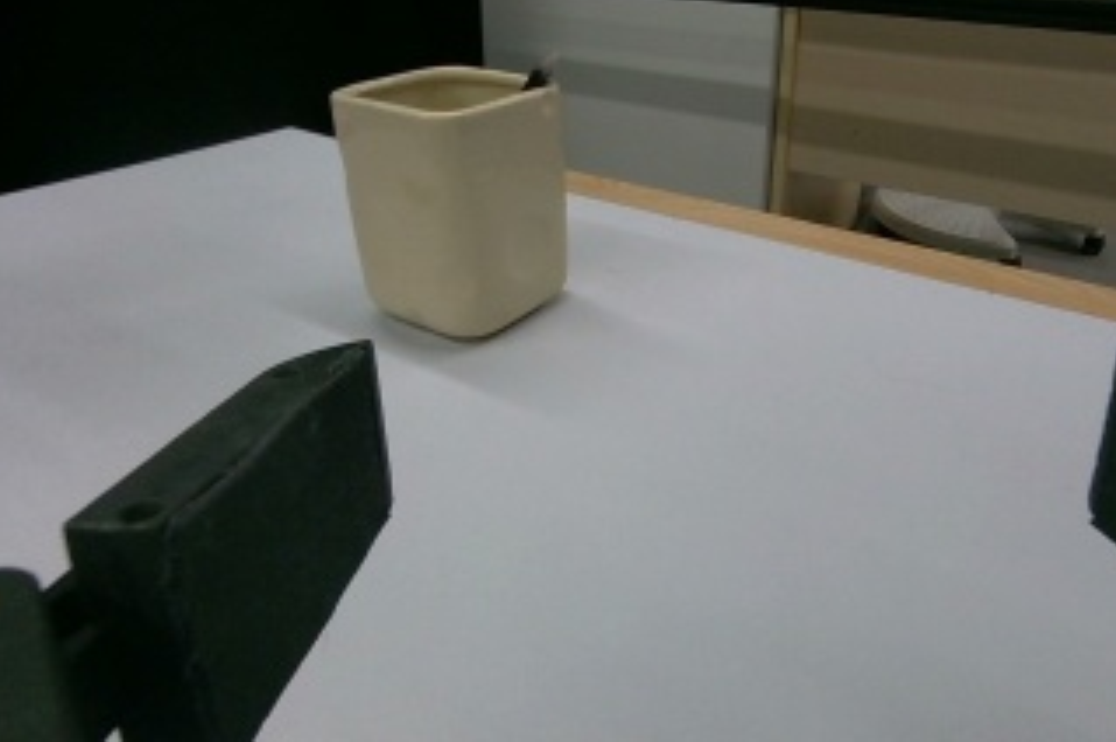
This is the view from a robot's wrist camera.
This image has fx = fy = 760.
5 centimeters: is the cream ceramic cup wider than that?
Answer:
Yes
